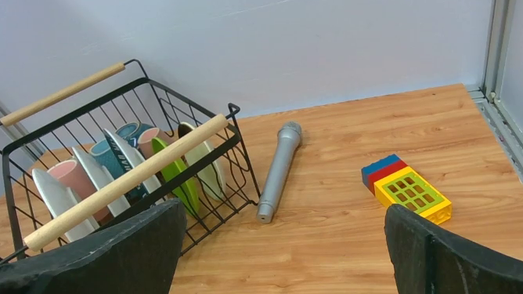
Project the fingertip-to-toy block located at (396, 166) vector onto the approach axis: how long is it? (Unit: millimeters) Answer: 260
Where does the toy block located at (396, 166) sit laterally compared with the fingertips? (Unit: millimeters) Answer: right by 163
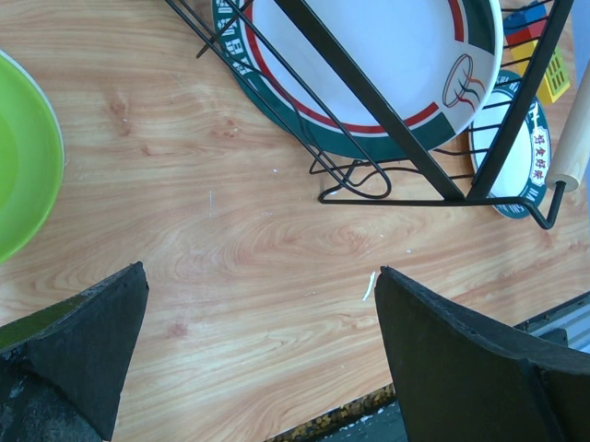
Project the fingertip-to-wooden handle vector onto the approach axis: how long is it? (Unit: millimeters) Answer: 141
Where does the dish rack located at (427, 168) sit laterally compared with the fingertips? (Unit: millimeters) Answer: right by 100
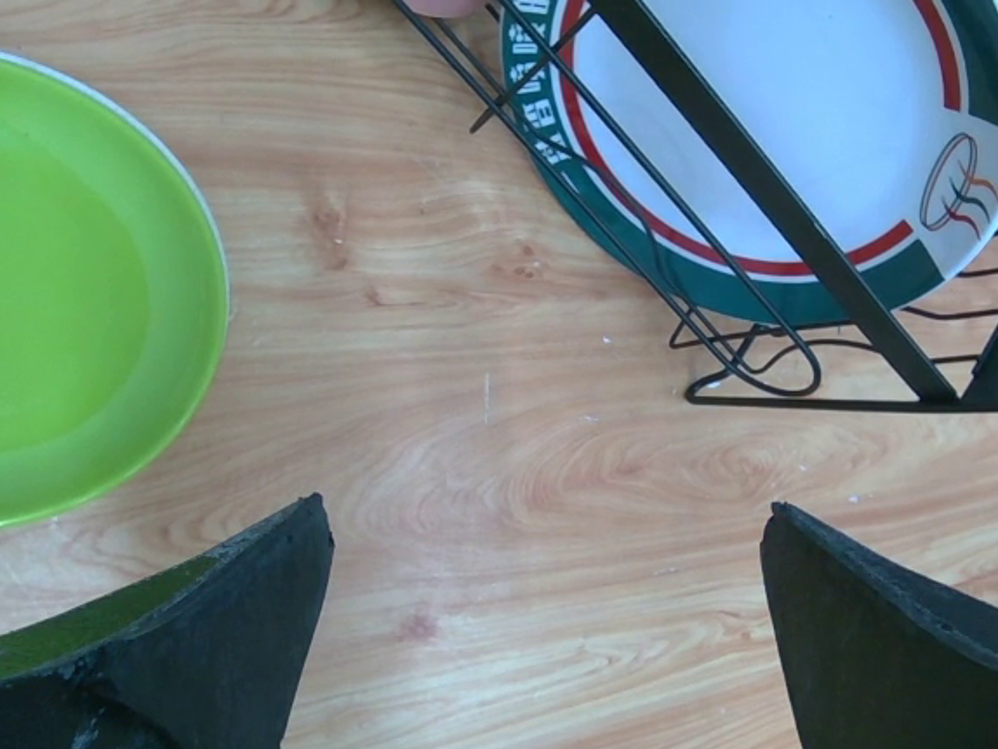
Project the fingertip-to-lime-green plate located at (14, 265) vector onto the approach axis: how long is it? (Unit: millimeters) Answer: 118
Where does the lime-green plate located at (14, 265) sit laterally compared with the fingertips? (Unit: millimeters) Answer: left by 181
